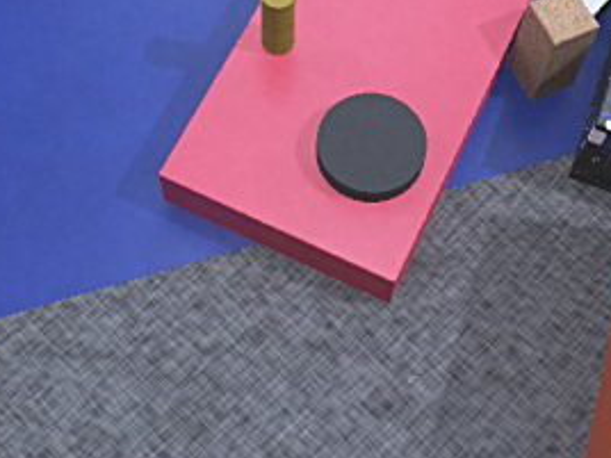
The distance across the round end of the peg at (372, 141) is 5 cm.
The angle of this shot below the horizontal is 68 deg.
